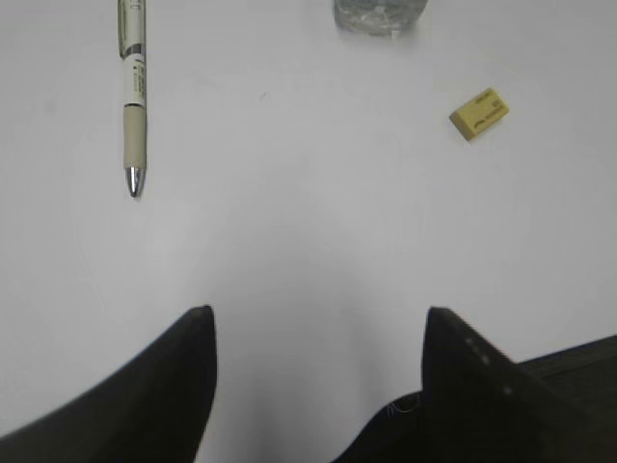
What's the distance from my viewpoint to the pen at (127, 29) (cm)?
29.1cm from the camera.
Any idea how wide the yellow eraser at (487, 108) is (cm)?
2.1cm
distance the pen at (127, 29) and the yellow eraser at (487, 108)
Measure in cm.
Roughly 23.2cm in a straight line.
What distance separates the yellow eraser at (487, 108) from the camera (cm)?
Roughly 31.4cm from the viewpoint.
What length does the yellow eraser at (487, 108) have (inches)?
Roughly 1.3in at its longest.
